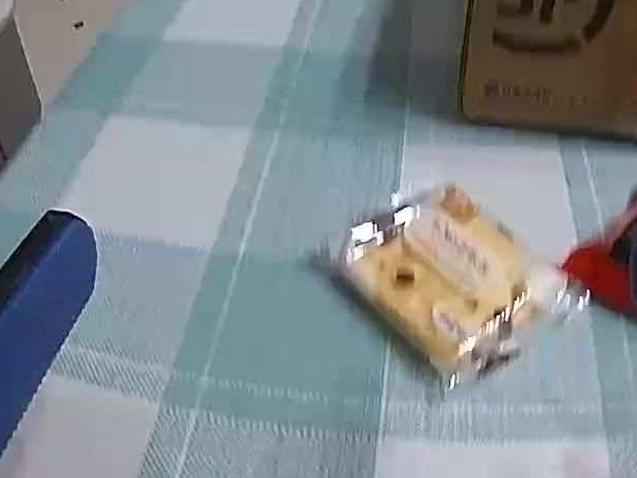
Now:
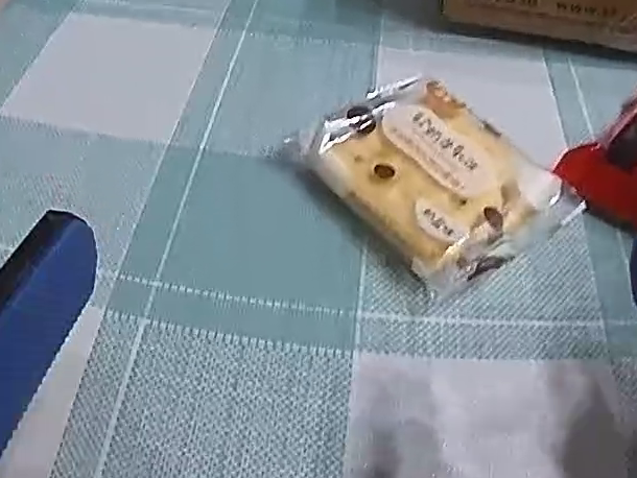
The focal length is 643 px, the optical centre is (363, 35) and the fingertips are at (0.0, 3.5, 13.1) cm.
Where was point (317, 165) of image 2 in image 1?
[347, 273]
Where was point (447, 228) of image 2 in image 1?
[460, 330]
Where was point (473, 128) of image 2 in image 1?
[487, 231]
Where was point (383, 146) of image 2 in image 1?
[404, 253]
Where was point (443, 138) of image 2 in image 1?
[459, 242]
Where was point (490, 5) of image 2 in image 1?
[506, 103]
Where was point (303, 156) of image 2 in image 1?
[333, 263]
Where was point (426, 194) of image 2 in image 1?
[443, 298]
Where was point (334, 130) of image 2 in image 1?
[361, 239]
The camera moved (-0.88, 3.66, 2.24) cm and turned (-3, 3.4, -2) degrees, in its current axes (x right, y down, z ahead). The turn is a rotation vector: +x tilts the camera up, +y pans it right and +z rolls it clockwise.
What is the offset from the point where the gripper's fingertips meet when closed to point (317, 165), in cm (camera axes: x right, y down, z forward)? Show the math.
Same point in image 1: (347, 273)
Lens distortion: too large to triangulate
Estimated depth: about 24.6 cm
Right of the camera = (x - centre x) * depth / focal length = (317 - 363) * 24.6 / 643 = -1.8 cm
Down from the camera = (y - centre y) * depth / focal length = (165 - 35) * 24.6 / 643 = 5.0 cm
From the fingertips = (right, down, depth) - fingertips = (-1.8, 5.0, 24.6) - (0.0, 3.5, 13.1) = (-1.8, 1.5, 11.5) cm
Between the fingers? no
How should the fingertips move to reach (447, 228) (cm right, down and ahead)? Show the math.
Same point in image 1: (460, 330)
Lens distortion: too large to triangulate
Estimated depth: about 21.6 cm
Right of the camera: about 2.9 cm
Down from the camera: about 6.7 cm
From the fingertips = (right, down, depth) - fingertips = (2.9, 6.7, 21.6) - (0.0, 3.5, 13.1) = (2.9, 3.2, 8.5) cm
Between the fingers? no
